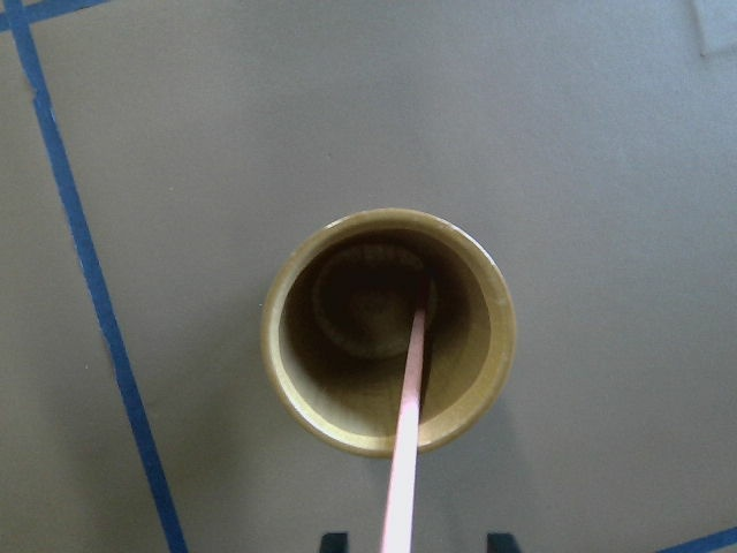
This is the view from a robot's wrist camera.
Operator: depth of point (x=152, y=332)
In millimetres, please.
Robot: 300 mm
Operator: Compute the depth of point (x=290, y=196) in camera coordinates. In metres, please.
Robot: 0.300 m
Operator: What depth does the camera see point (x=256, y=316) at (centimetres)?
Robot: 30.1 cm
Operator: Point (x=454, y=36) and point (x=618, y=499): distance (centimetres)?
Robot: 28.4 cm
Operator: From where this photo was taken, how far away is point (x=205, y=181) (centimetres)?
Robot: 29.8 cm
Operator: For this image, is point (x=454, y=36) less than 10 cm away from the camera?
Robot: no
